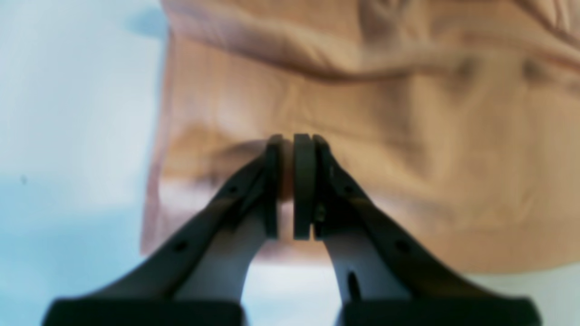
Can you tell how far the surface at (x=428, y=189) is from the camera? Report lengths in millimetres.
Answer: Roughly 132 mm from the viewpoint.
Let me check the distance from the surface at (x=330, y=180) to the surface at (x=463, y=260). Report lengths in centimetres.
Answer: 10 cm or so.
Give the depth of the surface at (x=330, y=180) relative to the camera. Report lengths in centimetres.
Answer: I'd say 9 cm.
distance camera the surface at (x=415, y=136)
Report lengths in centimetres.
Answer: Somewhere near 13 cm.
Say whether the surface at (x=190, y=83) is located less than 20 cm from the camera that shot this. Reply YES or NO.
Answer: YES
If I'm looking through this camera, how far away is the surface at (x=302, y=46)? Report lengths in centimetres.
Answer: 12 cm, roughly.
